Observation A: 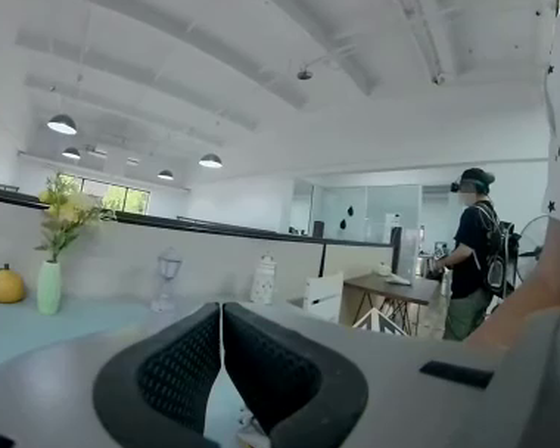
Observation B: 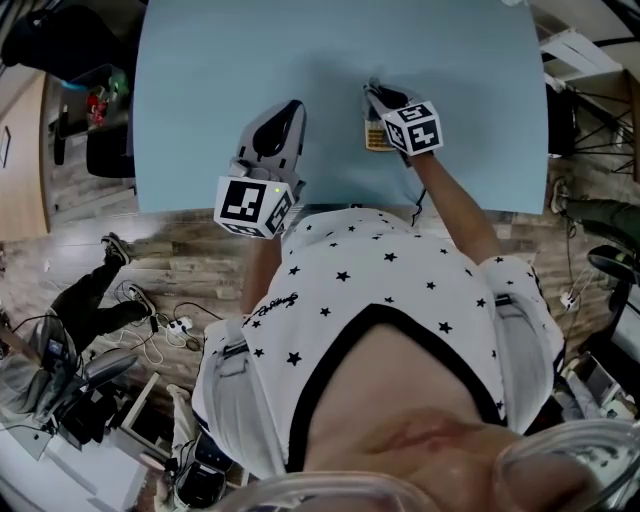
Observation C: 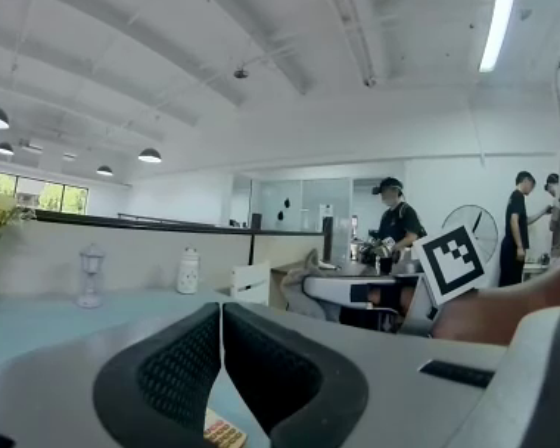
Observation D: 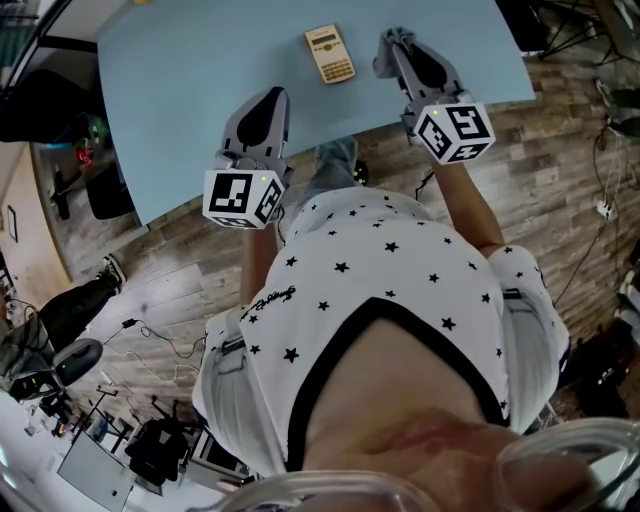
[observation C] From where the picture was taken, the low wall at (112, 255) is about 0.6m away.
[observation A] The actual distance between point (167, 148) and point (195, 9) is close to 4.1m.
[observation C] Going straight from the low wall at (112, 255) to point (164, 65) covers 3.9m.
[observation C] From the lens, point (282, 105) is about 4.1m away.
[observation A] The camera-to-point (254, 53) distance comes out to 2.9m.
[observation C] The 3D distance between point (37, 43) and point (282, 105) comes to 4.7m.
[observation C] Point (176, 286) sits 0.9m from the camera.
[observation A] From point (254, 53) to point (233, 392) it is 4.0m.
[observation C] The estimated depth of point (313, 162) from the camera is 3.9m.
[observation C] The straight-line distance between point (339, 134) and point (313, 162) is 0.7m.
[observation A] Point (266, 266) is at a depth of 0.8m.
